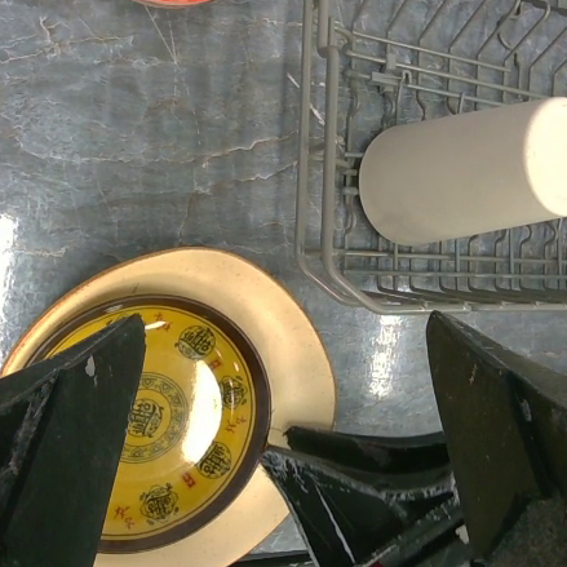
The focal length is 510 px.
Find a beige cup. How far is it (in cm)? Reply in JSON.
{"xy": [499, 168], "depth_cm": 25.5}
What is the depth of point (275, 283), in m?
0.318
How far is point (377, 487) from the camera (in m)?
0.259
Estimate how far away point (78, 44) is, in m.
0.292
